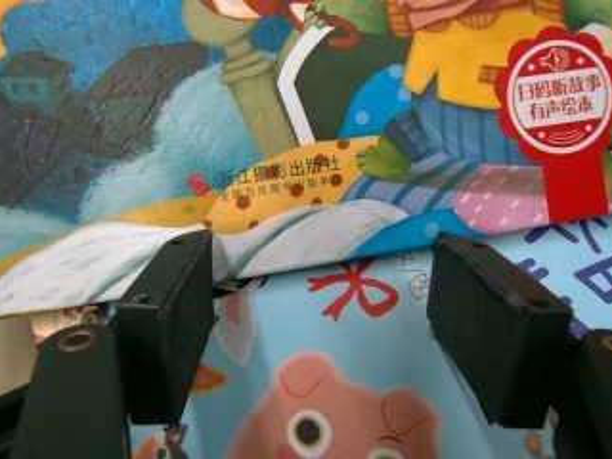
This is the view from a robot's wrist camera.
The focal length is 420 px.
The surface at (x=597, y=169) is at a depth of 109 mm.
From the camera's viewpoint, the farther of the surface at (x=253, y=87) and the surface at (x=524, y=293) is the surface at (x=253, y=87).
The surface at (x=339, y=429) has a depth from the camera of 94 mm.
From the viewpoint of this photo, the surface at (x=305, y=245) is 111 mm away.
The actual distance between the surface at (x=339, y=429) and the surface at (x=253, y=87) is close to 80 mm.
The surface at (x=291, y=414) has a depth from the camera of 95 mm.
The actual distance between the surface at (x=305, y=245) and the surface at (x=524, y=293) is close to 57 mm.
